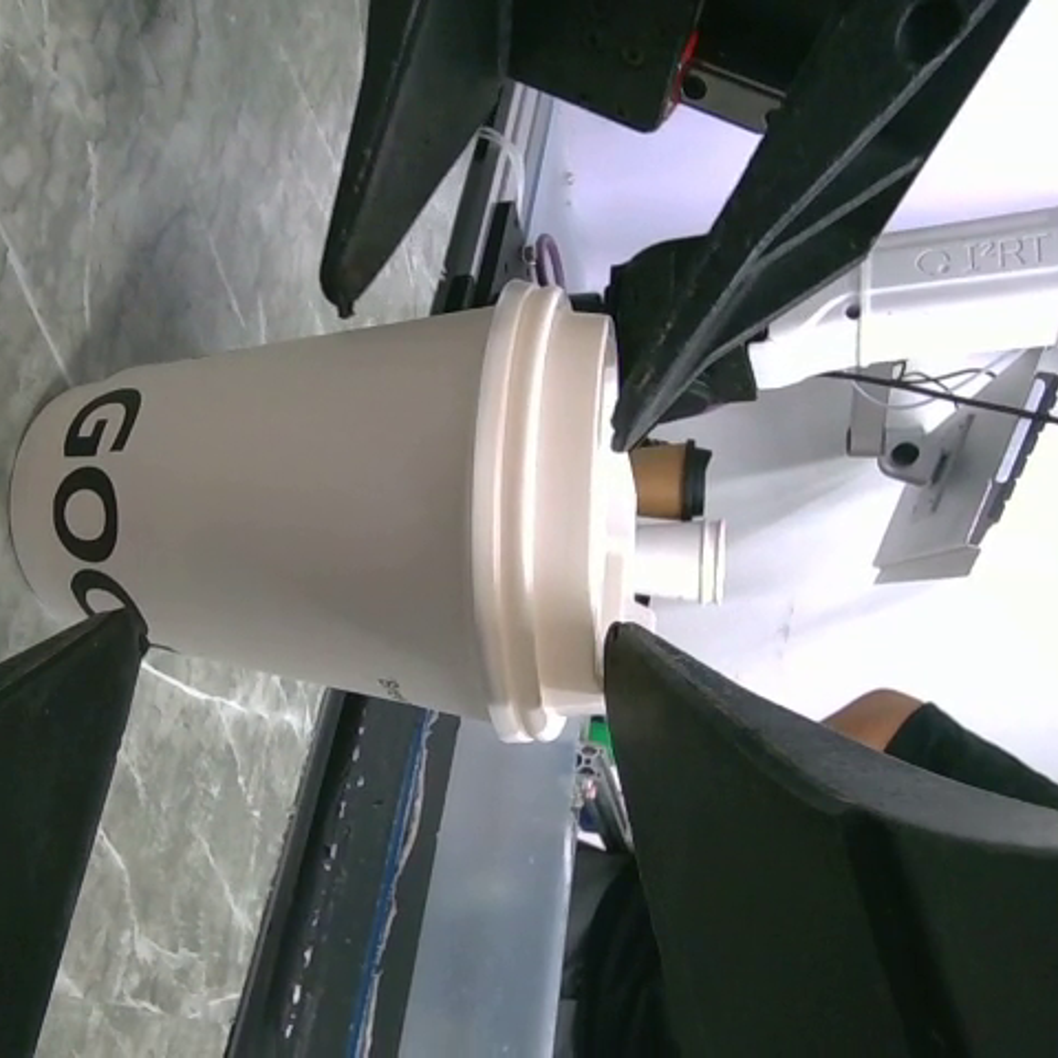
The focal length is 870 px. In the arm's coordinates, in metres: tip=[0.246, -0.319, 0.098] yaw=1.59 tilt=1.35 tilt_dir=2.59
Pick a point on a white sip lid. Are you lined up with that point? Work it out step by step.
White sip lid: pixel (547, 510)
Spot straight below the gripper: (366, 637)
Offset right in the image ≈ -0.004 m
Offset up in the image ≈ 0.021 m
Image right, in the arm's axes = (cos(yaw), sin(yaw)) = (cos(1.59), sin(1.59)) = (-0.019, 1.000)
Image up, in the arm's axes = (-sin(yaw), cos(yaw)) = (-1.000, -0.019)
Move = offset right · image right + offset up · image up = -0.004 · (-0.019, 1.000) + 0.021 · (-1.000, -0.019) = (-0.021, -0.004) m
New position = tip + move = (0.246, -0.319) + (-0.021, -0.004) = (0.225, -0.323) m
Length of the move = √((-0.021)² + (-0.004)²) = 0.021 m
Lined up (within 0.02 m)? 0.021 ≥ 0.02, so no
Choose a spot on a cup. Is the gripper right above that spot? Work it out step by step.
Cup: pixel (316, 530)
Spot straight below the gripper: (366, 637)
Offset right in the image ≈ -0.005 m
Offset up in the image ≈ 0.018 m
Image right, in the arm's axes = (cos(yaw), sin(yaw)) = (cos(1.59), sin(1.59)) = (-0.019, 1.000)
Image up, in the arm's axes = (-sin(yaw), cos(yaw)) = (-1.000, -0.019)
Move = offset right · image right + offset up · image up = -0.005 · (-0.019, 1.000) + 0.018 · (-1.000, -0.019) = (-0.018, -0.005) m
New position = tip + move = (0.246, -0.319) + (-0.018, -0.005) = (0.228, -0.324) m
Length of the move = √((-0.018)² + (-0.005)²) = 0.019 m
Lined up (within 0.02 m)? 0.019 < 0.02, so yes
